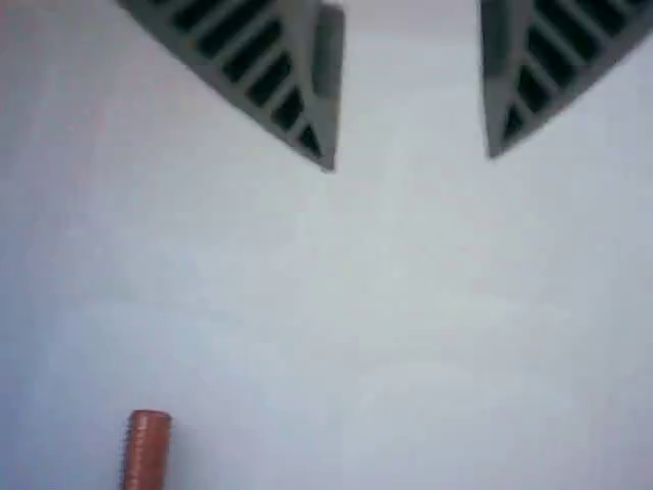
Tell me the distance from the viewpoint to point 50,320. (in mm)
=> Estimated at 244 millimetres.
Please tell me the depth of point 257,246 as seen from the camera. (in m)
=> 0.234 metres from the camera.
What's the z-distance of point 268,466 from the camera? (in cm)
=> Looks like 27.1 centimetres.
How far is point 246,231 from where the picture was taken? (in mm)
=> Somewhere near 231 millimetres.
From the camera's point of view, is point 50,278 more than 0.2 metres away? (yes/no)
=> Yes.
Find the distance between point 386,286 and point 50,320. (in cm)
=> ~17.7 centimetres
